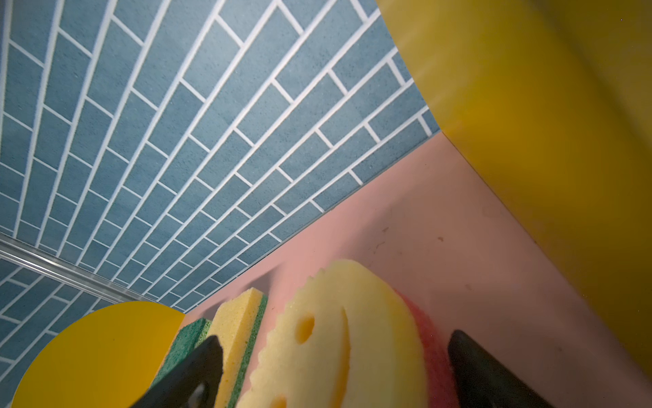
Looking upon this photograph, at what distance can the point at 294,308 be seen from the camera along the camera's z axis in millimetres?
142

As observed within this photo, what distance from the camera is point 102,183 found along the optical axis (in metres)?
0.423

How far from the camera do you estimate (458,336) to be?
8.8 cm

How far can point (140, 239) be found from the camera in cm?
51.6

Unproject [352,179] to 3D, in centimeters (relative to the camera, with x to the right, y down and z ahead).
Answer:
(3.7, -5.5, 39.5)

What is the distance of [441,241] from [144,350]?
0.455 meters

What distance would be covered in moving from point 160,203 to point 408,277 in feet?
1.609

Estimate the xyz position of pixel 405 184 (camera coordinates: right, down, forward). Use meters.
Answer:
(0.066, -0.024, 0.203)

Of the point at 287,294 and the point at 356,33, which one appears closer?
the point at 287,294

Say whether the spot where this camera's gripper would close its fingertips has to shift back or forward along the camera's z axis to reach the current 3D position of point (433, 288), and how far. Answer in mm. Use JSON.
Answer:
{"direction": "forward", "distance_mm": 36}

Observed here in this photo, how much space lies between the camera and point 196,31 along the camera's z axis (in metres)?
0.275

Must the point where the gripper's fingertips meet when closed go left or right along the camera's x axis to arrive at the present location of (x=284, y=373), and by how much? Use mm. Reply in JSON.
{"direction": "left", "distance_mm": 23}

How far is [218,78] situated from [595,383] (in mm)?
398

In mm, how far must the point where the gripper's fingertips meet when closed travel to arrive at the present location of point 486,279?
83

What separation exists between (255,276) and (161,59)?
0.289 meters

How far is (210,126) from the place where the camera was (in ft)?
1.139

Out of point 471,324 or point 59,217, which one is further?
point 59,217

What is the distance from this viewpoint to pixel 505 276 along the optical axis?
10.9cm

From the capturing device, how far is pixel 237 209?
0.447 m

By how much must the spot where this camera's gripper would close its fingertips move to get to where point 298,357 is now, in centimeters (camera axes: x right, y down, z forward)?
(-1.6, 1.7, 2.1)

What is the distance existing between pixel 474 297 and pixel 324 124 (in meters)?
0.290

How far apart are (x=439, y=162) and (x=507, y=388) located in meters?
0.155

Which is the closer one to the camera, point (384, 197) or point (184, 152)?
point (384, 197)

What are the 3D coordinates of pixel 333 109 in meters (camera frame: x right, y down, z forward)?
(0.002, -0.138, 0.326)

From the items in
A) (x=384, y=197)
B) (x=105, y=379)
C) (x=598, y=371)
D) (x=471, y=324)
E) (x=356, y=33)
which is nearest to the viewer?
(x=598, y=371)

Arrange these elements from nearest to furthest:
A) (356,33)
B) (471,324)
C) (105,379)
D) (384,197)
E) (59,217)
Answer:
(471,324) < (384,197) < (356,33) < (105,379) < (59,217)

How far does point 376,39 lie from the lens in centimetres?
27.5
